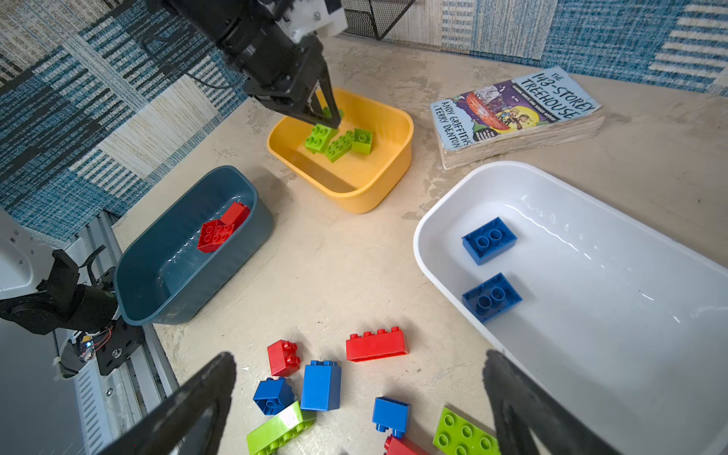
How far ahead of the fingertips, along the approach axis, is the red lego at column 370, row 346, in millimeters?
133
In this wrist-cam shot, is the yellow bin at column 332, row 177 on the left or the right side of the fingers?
left
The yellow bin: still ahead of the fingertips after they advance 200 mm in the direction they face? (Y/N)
Y.
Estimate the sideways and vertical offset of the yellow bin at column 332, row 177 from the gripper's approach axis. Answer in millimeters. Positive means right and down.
[-53, 45]
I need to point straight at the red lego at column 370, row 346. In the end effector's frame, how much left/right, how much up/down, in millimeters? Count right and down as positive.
[10, 148]
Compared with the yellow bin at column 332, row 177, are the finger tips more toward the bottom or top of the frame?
Bottom.
